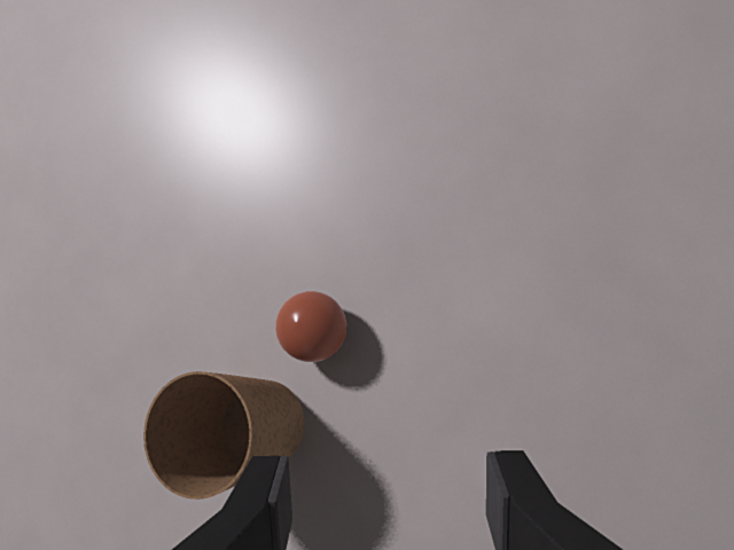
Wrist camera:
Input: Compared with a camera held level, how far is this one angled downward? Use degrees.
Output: Around 70 degrees.
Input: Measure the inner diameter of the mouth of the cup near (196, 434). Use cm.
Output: Around 5.8 centimeters.
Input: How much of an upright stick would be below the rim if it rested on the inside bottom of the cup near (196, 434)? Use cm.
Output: Around 6.7 centimeters.
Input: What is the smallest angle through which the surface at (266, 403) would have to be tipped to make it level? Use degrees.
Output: Around 86 degrees.
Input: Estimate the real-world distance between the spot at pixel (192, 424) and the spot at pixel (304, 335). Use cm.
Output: Around 8.3 centimeters.
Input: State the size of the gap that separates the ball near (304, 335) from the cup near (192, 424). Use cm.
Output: Around 2.0 centimeters.
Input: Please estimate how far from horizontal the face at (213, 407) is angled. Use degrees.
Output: Around 86 degrees.
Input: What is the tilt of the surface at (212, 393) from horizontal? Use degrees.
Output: Around 86 degrees.
